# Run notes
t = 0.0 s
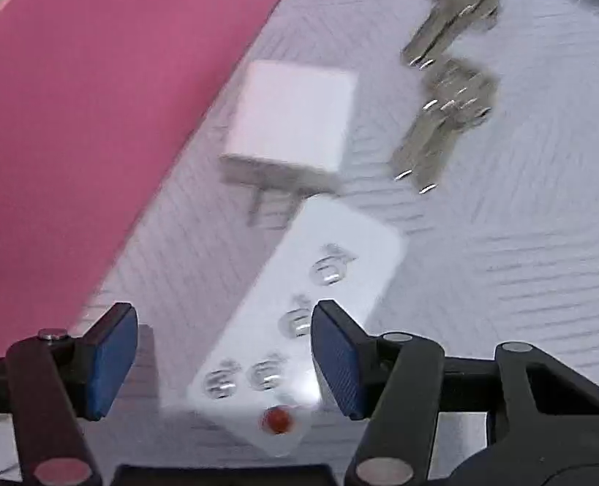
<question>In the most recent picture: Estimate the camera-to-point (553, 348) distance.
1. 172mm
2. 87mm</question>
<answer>1</answer>
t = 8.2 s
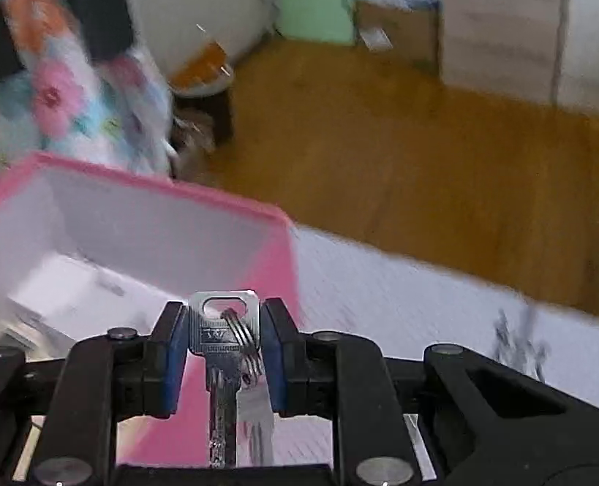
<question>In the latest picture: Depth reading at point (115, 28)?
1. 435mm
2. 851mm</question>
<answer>2</answer>
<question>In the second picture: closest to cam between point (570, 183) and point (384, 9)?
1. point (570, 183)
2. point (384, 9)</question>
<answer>1</answer>
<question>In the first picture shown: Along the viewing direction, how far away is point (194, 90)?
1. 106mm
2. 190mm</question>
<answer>2</answer>
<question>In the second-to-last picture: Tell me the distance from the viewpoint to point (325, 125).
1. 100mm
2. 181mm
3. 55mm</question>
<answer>2</answer>
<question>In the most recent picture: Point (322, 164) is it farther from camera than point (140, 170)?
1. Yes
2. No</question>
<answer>1</answer>
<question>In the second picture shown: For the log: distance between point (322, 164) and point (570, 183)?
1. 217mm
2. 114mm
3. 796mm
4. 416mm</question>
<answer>3</answer>
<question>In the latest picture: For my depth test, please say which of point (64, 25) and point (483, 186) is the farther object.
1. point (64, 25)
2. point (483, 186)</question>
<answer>2</answer>
